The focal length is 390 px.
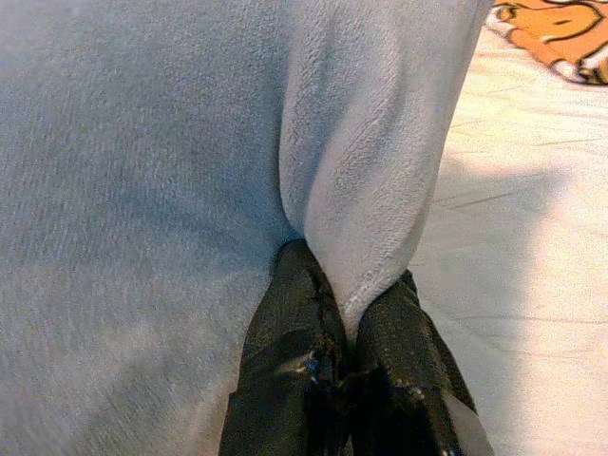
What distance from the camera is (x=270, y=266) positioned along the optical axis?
9.4cm

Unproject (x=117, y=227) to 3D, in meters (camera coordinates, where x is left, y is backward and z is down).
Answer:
(0.039, -0.081, 0.001)

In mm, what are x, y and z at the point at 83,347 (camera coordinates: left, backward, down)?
(42, -72, 23)

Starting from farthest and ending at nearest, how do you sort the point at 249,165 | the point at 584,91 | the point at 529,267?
the point at 584,91, the point at 529,267, the point at 249,165

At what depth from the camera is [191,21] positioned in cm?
7.8

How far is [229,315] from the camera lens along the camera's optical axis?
0.088m

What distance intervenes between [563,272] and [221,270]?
241 millimetres

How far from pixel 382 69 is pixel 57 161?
67 mm

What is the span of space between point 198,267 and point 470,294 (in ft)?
0.726

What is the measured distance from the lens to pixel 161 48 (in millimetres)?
79

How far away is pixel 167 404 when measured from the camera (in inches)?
2.88

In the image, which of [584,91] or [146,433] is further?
[584,91]

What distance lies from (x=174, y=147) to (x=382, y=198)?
0.149 feet

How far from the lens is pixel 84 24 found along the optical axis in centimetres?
7.9

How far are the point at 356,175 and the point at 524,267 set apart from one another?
0.232 meters

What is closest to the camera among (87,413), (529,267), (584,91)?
(87,413)

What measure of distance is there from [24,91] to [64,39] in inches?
0.52

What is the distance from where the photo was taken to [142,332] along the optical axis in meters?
0.077

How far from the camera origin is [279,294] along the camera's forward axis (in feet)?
0.242

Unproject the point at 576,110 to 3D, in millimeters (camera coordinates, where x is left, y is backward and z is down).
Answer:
(-244, -346, -103)

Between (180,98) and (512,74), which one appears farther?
(512,74)

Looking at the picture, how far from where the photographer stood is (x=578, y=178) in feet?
0.960

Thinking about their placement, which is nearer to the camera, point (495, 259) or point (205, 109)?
point (205, 109)
